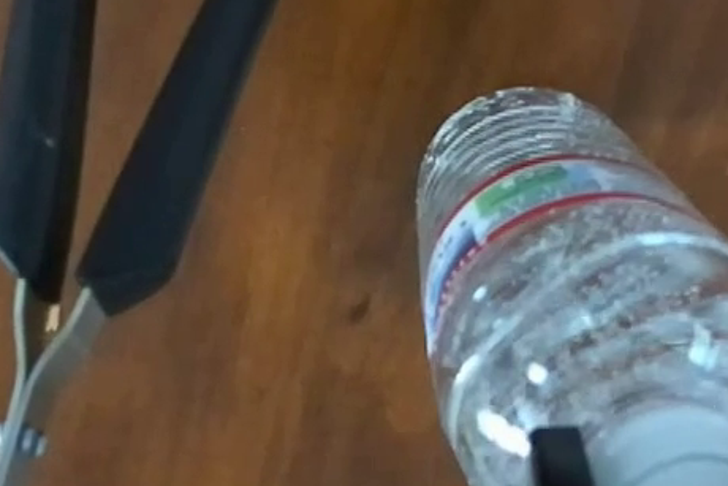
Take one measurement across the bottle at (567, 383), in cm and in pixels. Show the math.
True size ≈ 5.9 cm
Opposite edges: (470, 482), (718, 233)
Apparent size = √((718 - 470)² + (482 - 233)²) = 351 px
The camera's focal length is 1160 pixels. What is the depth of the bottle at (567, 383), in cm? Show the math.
Depth = focal length × true size / apparent size = 1160 × 5.9 / 351 = 19.5 cm
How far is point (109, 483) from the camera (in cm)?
36.4
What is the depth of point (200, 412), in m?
0.355
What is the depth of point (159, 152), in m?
0.174
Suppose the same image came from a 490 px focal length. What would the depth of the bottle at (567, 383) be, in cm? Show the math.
Depth = focal length × true size / apparent size = 490 × 5.9 / 351 = 8.2 cm
